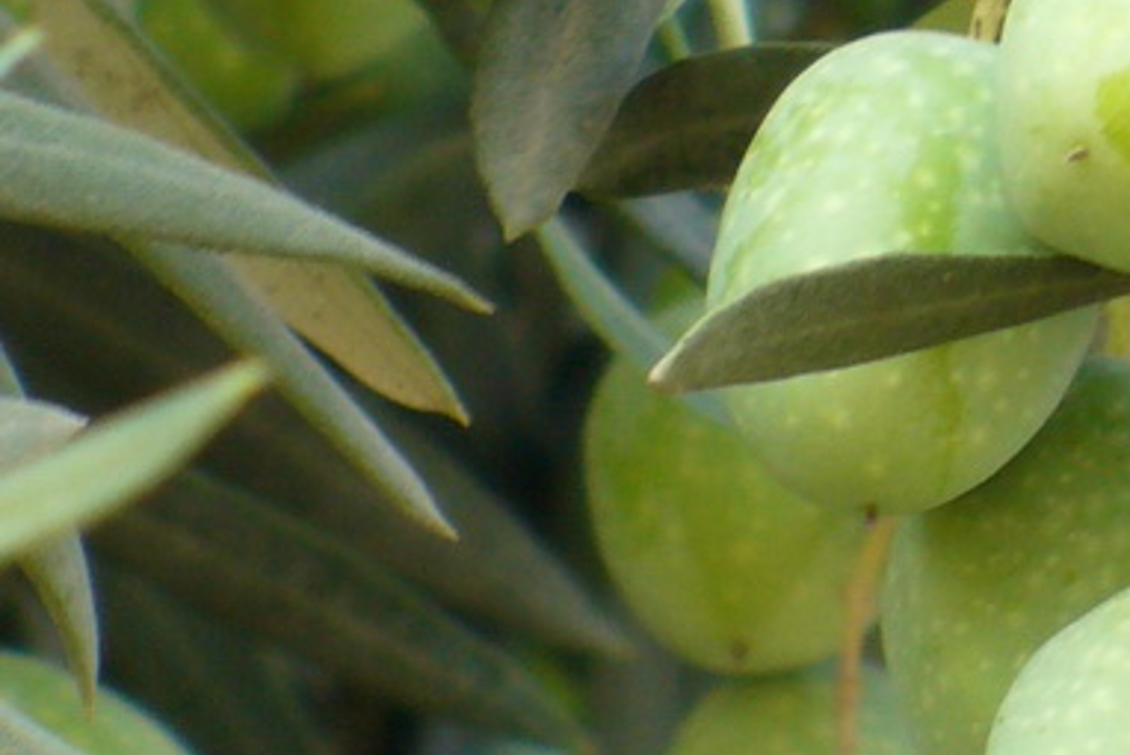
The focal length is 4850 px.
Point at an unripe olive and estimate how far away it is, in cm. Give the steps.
Position in the image: (888, 199)
Opposite edges: (871, 34), (912, 513)
Size in the image = sqrt((912 - 871)^2 + (513 - 34)^2) = 481 px
Physical size: about 2.3 cm
Distance from the camera = focal length * physical size / size in the image = 4850 * 2.3 / 481 = 23.2 cm
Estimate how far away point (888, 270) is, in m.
0.219
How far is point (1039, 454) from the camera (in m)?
0.240
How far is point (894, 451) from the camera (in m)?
0.229
